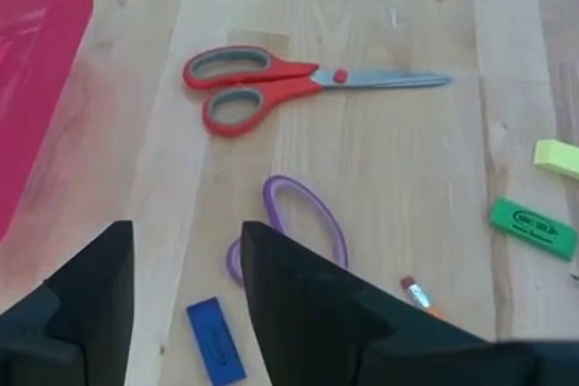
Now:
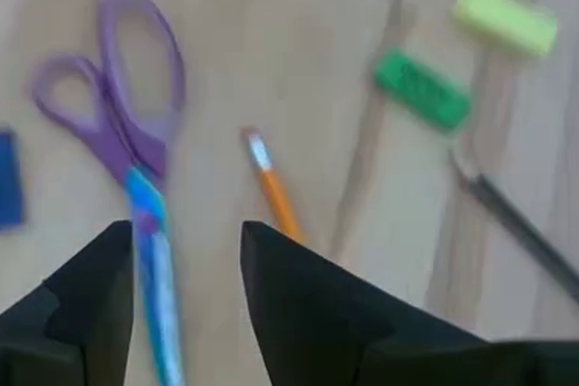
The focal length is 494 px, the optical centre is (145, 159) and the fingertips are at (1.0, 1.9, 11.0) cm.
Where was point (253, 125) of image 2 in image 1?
[408, 275]
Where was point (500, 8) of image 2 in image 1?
[574, 157]
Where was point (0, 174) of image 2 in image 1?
[217, 335]
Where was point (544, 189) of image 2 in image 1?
out of view
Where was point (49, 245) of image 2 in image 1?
out of view
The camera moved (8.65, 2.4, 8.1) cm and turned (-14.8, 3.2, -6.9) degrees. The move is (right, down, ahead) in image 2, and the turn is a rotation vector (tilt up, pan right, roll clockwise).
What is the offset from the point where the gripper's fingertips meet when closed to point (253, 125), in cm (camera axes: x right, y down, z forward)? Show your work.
Same point in image 1: (408, 275)
Lens distortion: small
Corrected for the turn = (408, 275) rotated by (14.8, -3.2, 6.9) degrees = (358, 171)
Shift in x = 358 - 253 = 105 px
Pixels from centre = 358 - 145 = 213 px
Depth = (focal length × move right - pixels from centre × move ahead) / shift = (494 × 8.65 - 213 × 8.1) / 105 = (4273.1 - 1725.3) / 105 = 2547.8 / 105 = 24.3 cm
Right of the camera = (x - centre x) × depth / focal length = (253 - 145) × 24.3 / 494 = 5.3 cm
Down from the camera = (y - centre y) × depth / focal length = (125 - 159) × 24.3 / 494 = -1.7 cm
Offset = (right, down, depth) - fingertips = (5.3, -1.7, 24.3) - (1.0, 1.9, 11.0) = (4.3, -3.6, 13.3) cm
Between the fingers? no
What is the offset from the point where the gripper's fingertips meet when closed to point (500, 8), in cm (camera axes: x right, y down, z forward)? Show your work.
Same point in image 1: (574, 157)
Lens distortion: small
Corrected for the turn = (574, 157) rotated by (14.8, -3.2, 6.9) degrees = (541, 80)
Shift in y = 80 - 8 = 72 px
Pixels from centre = 80 - 159 = -79 px
Depth = (focal length × move down - pixels from centre × move ahead) / shift = (494 × 2.4 - (-79) × 8.1) / 72 = (1185.6 - (-639.9)) / 72 = 1825.5 / 72 = 25.4 cm
Right of the camera ≈ 18.5 cm
Down from the camera ≈ -7.9 cm
Offset = (right, down, depth) - fingertips = (18.5, -7.9, 25.4) - (1.0, 1.9, 11.0) = (17.5, -9.8, 14.4) cm
Between the fingers? no
